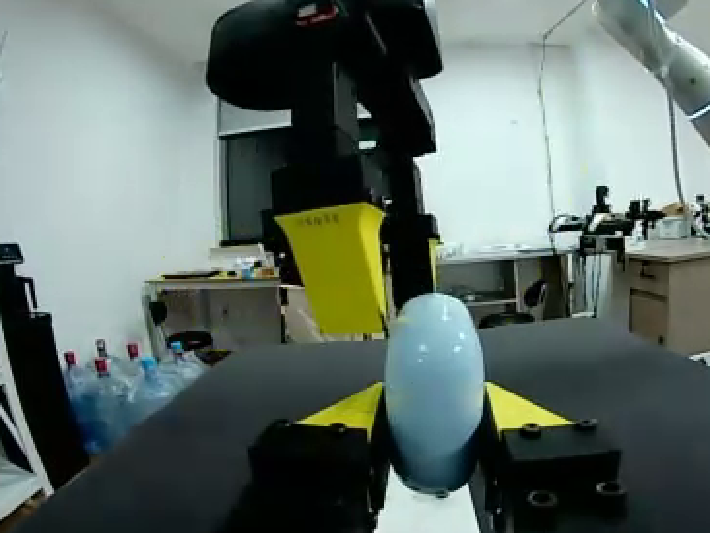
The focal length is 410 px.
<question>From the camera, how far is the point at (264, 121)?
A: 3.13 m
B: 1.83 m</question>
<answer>A</answer>
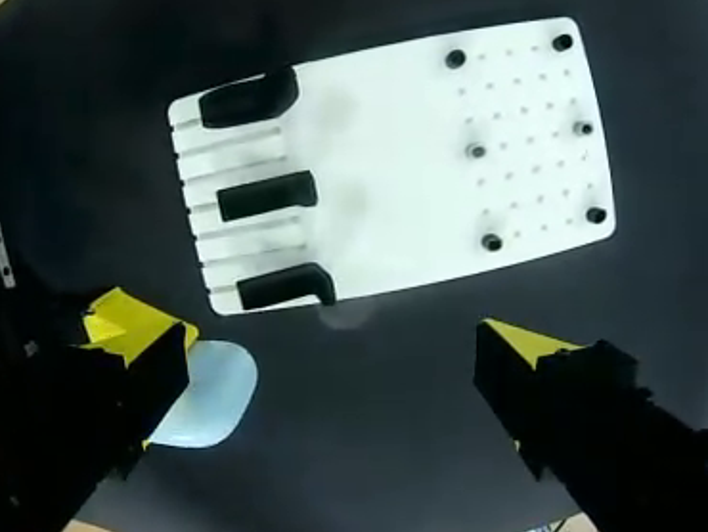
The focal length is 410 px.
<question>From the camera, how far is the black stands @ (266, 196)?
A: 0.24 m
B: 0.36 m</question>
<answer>A</answer>
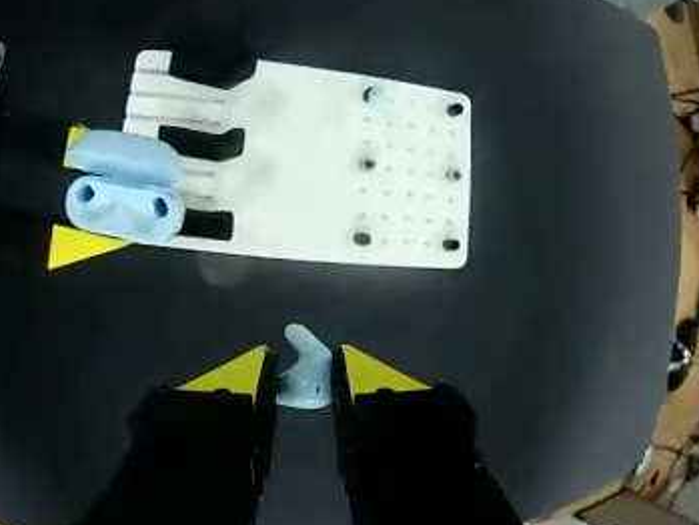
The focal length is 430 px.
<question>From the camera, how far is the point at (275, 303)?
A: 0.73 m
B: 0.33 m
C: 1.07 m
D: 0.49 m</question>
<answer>B</answer>
